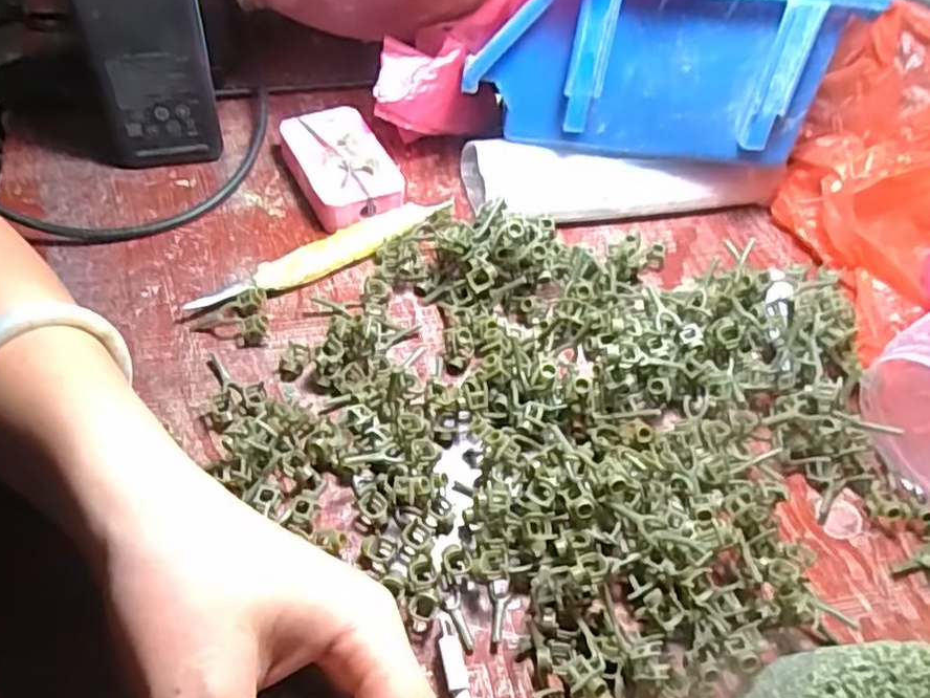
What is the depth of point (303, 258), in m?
0.33
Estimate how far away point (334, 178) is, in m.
0.35
